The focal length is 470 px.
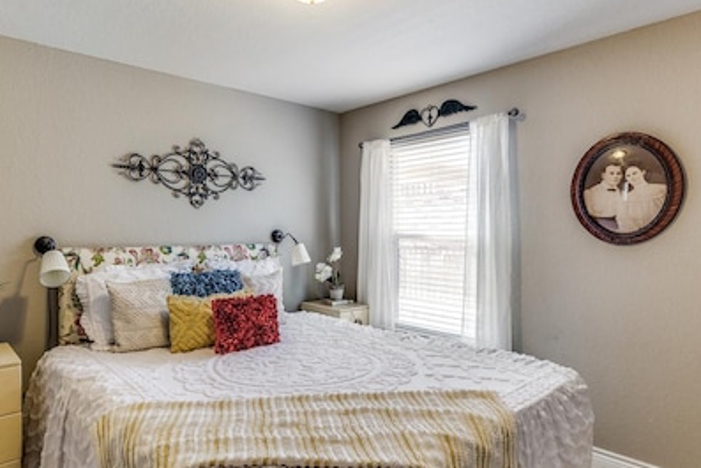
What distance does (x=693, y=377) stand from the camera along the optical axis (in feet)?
8.38

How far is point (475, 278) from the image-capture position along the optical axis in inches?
128

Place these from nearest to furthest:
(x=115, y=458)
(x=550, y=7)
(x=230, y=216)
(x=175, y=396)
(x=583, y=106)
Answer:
(x=115, y=458) < (x=175, y=396) < (x=550, y=7) < (x=583, y=106) < (x=230, y=216)

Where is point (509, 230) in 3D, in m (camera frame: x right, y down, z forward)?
(0.99, -0.02, 3.13)

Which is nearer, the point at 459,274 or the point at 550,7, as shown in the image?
the point at 550,7

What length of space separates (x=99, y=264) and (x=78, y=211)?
0.36m

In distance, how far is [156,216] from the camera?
2989 mm

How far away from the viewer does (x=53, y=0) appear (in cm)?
203

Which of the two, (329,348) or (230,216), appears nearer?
(329,348)

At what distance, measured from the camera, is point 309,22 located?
2.41 meters

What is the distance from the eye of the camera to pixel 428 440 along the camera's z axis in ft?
4.67

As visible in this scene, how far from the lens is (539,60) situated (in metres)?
3.05

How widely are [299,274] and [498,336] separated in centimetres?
164

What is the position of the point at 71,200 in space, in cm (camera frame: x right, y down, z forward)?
(-166, -20, 260)

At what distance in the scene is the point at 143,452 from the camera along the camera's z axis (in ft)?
4.19

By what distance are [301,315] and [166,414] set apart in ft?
5.76

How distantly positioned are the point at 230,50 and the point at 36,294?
179 cm

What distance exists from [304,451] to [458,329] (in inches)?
89.3

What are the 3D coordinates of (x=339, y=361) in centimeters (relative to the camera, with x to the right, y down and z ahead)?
(-6, 60, 223)

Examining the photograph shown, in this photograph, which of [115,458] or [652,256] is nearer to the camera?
[115,458]

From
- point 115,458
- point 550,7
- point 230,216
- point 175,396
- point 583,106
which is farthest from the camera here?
point 230,216

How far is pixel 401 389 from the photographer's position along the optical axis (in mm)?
1857

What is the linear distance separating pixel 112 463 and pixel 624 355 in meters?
2.61
